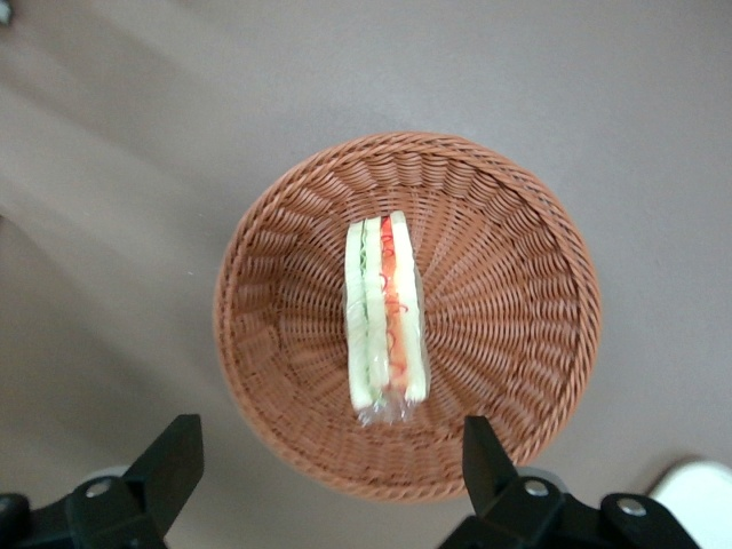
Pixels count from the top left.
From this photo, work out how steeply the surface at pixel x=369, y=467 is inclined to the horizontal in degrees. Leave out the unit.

55

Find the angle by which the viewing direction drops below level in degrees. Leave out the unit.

80

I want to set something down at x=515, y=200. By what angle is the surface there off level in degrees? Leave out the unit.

66

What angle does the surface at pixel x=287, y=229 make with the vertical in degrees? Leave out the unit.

28

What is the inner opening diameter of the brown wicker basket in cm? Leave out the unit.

27

